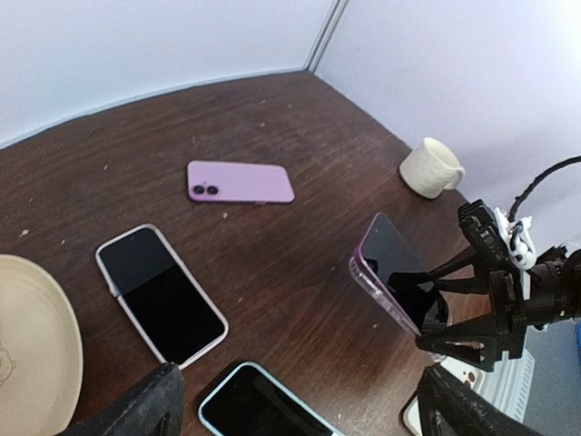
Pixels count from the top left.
What depth would a depth sensor at the camera report for the surface at (123, 57) in centimetres? -> about 39.3 centimetres
How far is it from the surface at (179, 349) over to the surface at (74, 371) in centimetres? -> about 10.0 centimetres
Where along the depth axis is the surface at (469, 414), counting from the camera in centimetres? -> about 6.0 centimetres
For this photo, is the surface at (74, 371) or the surface at (399, 114) closer to the camera? -> the surface at (74, 371)
Could you estimate how far the surface at (528, 282) is from the camera in centimetres? -> about 21.2 centimetres
Find the depth of the surface at (464, 330). [centimetres] -> about 21.9 centimetres
How far does the surface at (179, 349) lie from the point of view of this shot in centimetres? -> about 25.0 centimetres
